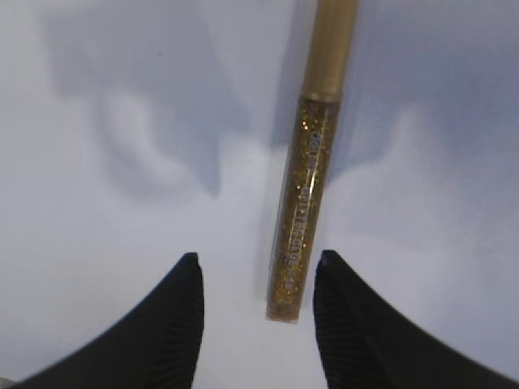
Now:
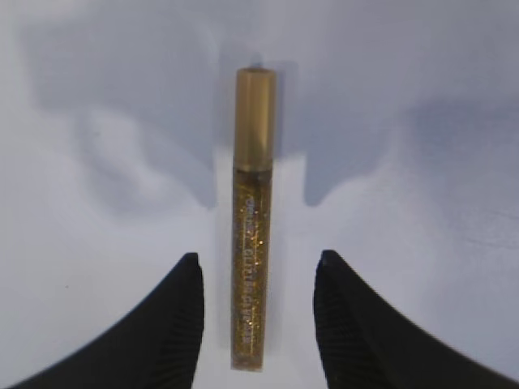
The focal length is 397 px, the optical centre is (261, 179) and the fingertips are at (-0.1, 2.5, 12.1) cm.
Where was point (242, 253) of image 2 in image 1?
[299, 191]
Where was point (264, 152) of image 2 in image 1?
[336, 82]
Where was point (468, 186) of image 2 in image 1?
out of view
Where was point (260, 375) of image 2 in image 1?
[295, 327]
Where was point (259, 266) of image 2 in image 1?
[313, 207]
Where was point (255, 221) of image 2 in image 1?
[317, 158]
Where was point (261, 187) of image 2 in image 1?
[328, 121]
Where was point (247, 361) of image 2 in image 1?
[285, 310]
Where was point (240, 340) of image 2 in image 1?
[282, 286]
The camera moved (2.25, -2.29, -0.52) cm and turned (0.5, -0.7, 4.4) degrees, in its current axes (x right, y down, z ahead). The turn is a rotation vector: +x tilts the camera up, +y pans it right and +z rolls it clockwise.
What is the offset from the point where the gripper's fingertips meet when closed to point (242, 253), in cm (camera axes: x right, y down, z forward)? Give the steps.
Same point in image 1: (299, 191)
Lens distortion: small
Without the rotation = (299, 191) rotated by (-0.5, 0.7, -4.4) degrees = (305, 191)
Parallax in x = 305 - 242 = 63 px
Pixels from centre = 305 - 261 = 44 px
Depth = (focal length * move right - pixels from centre * move ahead) / parallax = (397 * 2.25 - 44 * (-0.52)) / 63 = (893.25 - (-22.88)) / 63 = 916.13 / 63 = 14.5 cm
Right of the camera = (x - centre x) * depth / focal length = (242 - 261) * 14.5 / 397 = -0.7 cm
Down from the camera = (y - centre y) * depth / focal length = (253 - 179) * 14.5 / 397 = 2.7 cm
Offset = (right, down, depth) - fingertips = (-0.7, 2.7, 14.5) - (-0.1, 2.5, 12.1) = (-0.6, 0.2, 2.4) cm
Between the fingers? no
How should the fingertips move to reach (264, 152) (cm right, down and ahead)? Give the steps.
Same point in image 1: (336, 82)
Lens distortion: small
Without the rotation = (336, 82) rotated by (-0.5, 0.7, -4.4) degrees = (333, 80)
Parallax in y = 80 - 152 = -72 px
Pixels from centre = 80 - 179 = -99 px
Depth = (focal length * move down - pixels from centre * move ahead) / parallax = (397 * (-2.29) - (-99) * (-0.52)) / (-72) = (-909.13 - 51.48) / (-72) = -960.61 / (-72) = 13.3 cm
Right of the camera = (x - centre x) * depth / focal length = (264 - 261) * 13.3 / 397 = 0.1 cm
Down from the camera = (y - centre y) * depth / focal length = (152 - 179) * 13.3 / 397 = -0.9 cm
Offset = (right, down, depth) - fingertips = (0.1, -0.9, 13.3) - (-0.1, 2.5, 12.1) = (0.2, -3.4, 1.2) cm
Between the fingers? no
